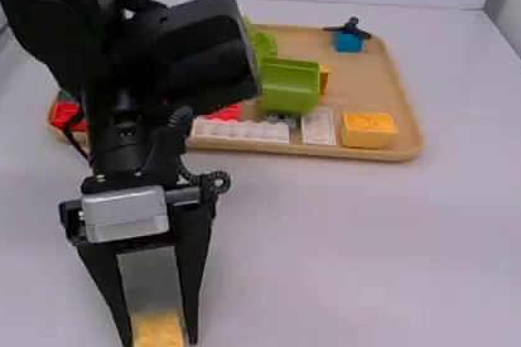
Input: What gripper opening do I need for the yellow brick at column 368, row 130? [inches]
Output: 2.1
Input: Tell me the distance from the viewpoint to the yellow brick at column 368, row 130. [inches]
Output: 18.6
Input: Any idea how far the yellow brick at column 368, row 130 is from the white brick at column 241, row 133? [inches]
Output: 4.8
